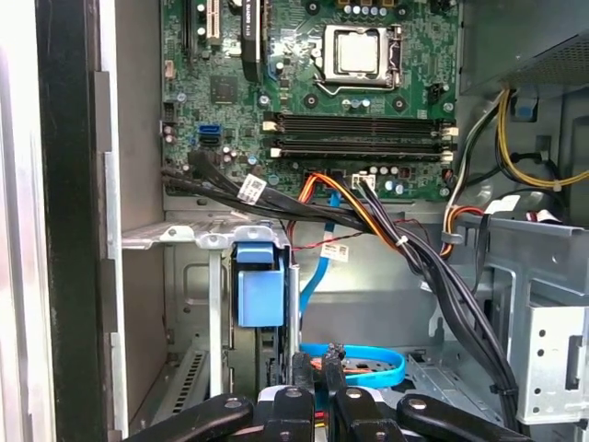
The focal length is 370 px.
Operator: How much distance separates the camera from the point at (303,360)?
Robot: ~152 mm.
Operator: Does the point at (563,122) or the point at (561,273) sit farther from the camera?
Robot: The point at (563,122).
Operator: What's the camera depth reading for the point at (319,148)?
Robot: ~294 mm.
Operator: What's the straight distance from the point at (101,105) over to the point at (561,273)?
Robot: ~243 mm.
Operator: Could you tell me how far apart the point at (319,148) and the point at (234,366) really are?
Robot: ~183 mm.
